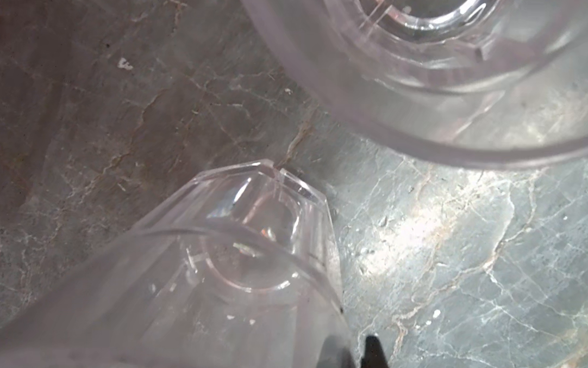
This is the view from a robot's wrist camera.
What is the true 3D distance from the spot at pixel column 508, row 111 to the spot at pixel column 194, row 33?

approx. 12.6 cm

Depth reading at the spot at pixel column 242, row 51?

approx. 14.5 cm

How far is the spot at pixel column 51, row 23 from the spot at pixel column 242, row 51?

approx. 7.7 cm

